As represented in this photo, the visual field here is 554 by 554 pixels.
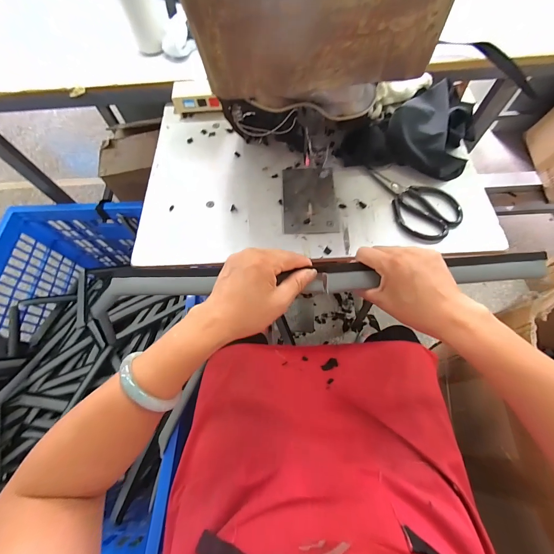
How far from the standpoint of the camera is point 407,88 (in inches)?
19.19

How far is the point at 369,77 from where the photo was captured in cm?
27.1

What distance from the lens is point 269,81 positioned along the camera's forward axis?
271mm

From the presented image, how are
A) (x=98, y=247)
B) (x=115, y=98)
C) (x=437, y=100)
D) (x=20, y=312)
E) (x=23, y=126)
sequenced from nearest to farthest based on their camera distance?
(x=437, y=100)
(x=20, y=312)
(x=98, y=247)
(x=115, y=98)
(x=23, y=126)

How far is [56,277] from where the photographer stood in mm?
1000

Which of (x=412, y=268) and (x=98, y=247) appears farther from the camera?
(x=98, y=247)

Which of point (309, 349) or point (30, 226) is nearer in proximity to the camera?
point (309, 349)

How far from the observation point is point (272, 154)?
53.2 centimetres

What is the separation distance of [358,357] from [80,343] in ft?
2.759

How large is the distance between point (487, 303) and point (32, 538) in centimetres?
128.5

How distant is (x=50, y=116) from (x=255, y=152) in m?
1.820

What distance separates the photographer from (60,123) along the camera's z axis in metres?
1.586

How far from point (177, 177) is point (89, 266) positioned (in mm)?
858

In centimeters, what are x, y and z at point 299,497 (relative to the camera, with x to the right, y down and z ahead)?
(2.9, 27.7, 37.5)

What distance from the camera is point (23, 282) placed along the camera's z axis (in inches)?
34.48

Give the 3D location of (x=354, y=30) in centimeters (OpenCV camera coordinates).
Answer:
(6.7, -21.4, 22.8)

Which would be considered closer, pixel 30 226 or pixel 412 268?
pixel 412 268

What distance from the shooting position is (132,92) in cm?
120.3

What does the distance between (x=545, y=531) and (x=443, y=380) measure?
0.287 m

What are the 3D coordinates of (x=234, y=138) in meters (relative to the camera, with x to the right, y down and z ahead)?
(-0.087, -0.284, 0.549)

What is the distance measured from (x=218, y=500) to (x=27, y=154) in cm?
183.5

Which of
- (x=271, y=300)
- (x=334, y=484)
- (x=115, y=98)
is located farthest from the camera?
(x=115, y=98)

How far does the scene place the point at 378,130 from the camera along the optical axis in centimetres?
47.3
